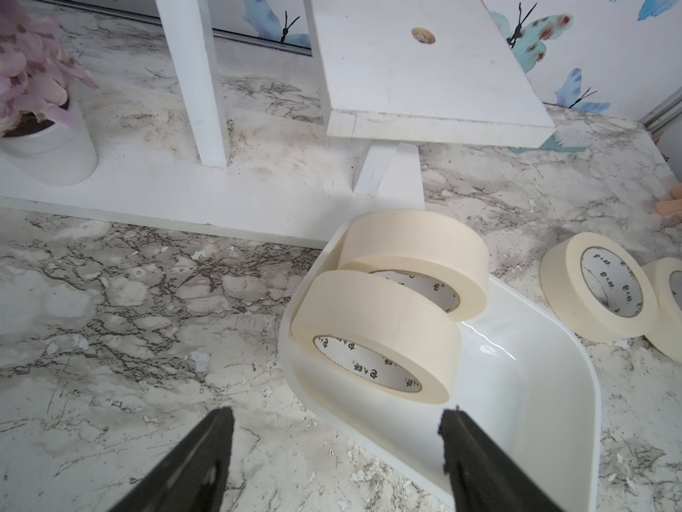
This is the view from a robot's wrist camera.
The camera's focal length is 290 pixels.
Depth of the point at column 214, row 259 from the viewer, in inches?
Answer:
About 10.6 in
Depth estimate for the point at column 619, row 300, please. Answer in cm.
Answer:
About 33.7 cm
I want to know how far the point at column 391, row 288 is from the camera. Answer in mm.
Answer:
About 172 mm
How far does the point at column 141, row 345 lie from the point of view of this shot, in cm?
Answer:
About 22.6 cm
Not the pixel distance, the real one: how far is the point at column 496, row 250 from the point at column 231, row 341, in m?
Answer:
About 0.314 m
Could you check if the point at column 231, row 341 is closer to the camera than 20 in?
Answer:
Yes
